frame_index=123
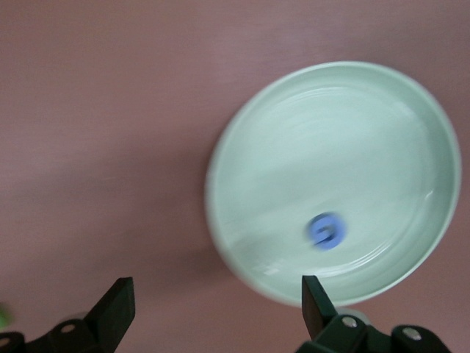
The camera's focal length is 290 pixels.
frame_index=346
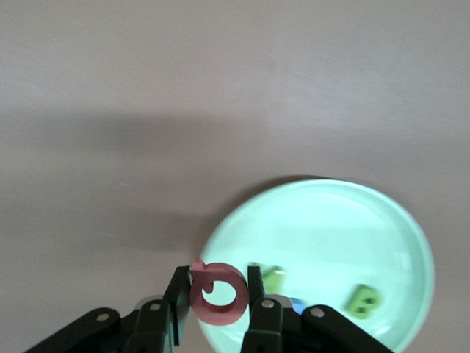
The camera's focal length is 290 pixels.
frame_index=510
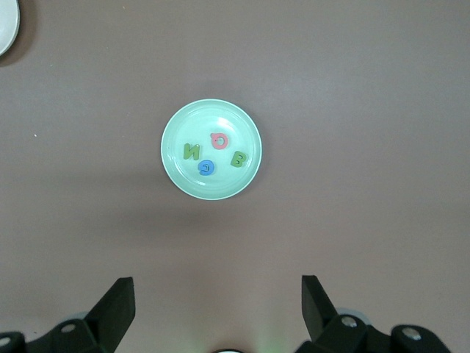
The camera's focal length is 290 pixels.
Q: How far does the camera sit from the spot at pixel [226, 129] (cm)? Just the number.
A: 57.0
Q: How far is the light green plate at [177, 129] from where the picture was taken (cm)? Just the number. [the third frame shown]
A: 56.7
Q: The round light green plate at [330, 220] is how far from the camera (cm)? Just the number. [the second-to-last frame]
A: 24.6
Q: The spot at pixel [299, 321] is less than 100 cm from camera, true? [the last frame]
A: yes
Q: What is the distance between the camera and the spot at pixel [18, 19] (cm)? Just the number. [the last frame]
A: 53.1
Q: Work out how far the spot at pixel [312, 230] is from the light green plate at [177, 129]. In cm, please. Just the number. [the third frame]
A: 35.3
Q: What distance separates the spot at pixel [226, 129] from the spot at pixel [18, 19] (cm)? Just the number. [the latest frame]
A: 43.9
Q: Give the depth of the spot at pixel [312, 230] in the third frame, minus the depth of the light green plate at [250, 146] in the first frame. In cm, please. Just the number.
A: 37.8
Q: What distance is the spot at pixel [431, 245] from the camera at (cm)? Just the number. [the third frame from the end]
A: 23.7
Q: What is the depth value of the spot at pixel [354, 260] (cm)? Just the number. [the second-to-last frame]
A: 25.5
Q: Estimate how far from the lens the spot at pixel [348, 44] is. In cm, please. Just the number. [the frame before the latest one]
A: 22.0
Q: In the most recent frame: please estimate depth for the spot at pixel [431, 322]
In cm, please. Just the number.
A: 64.5
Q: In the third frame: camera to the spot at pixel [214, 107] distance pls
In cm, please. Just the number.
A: 55.9
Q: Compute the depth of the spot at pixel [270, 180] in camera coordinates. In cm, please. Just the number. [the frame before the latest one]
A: 24.3
